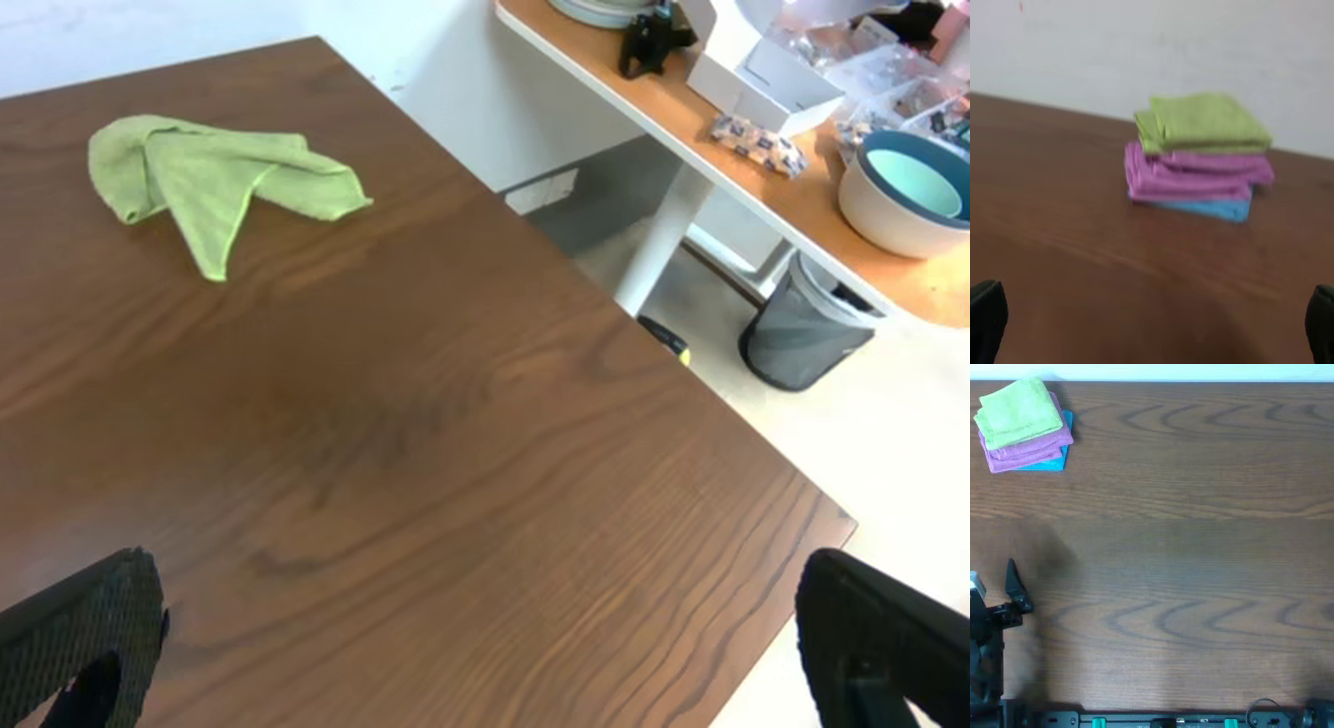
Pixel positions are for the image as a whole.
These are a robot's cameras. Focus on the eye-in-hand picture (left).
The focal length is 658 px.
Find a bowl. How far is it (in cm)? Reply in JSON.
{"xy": [922, 186], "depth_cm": 80.9}
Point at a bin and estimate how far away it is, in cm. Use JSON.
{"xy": [807, 322], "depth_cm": 166.0}
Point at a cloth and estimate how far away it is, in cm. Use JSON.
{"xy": [213, 172], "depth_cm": 57.8}
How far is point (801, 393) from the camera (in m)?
1.790
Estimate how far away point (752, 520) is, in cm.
52.5
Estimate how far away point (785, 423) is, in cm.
170.9
